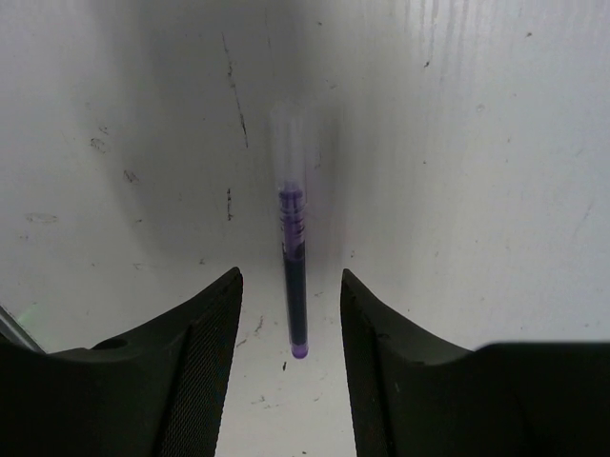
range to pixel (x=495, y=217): 153 mm.
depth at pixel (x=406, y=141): 133 mm.
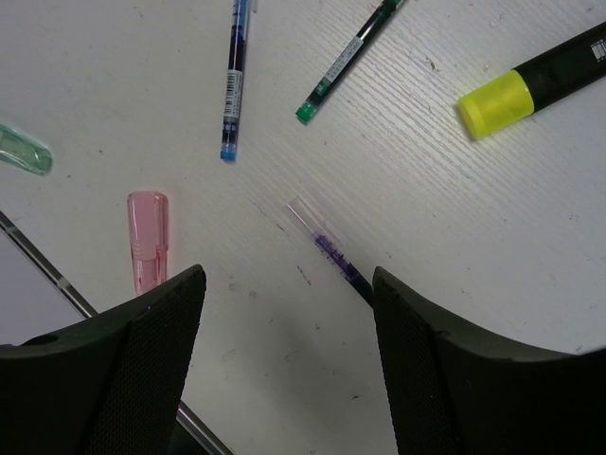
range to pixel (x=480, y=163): 222 mm.
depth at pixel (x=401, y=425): 105 mm.
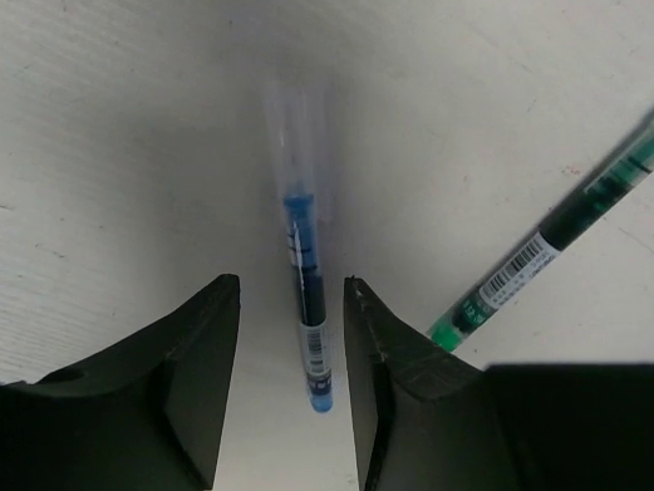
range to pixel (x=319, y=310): 169 mm.
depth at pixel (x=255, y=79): 121 mm.
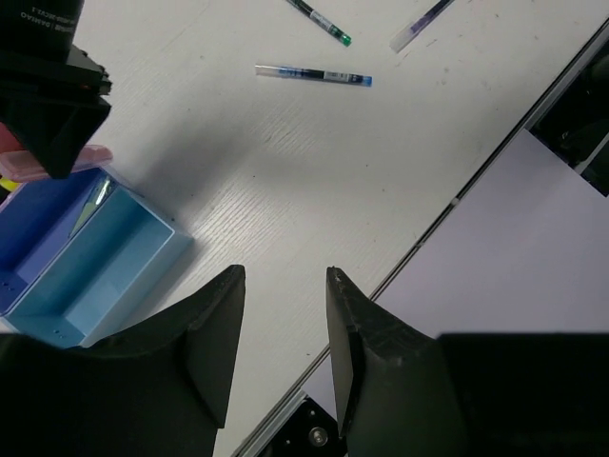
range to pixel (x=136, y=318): 418 mm.
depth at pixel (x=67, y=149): 278 mm.
